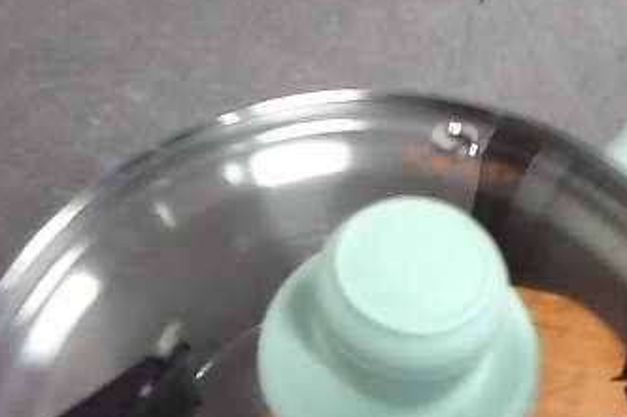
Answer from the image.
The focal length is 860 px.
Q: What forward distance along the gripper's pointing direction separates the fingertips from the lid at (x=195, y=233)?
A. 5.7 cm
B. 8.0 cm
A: B
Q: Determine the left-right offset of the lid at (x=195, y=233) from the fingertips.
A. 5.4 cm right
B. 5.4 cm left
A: B
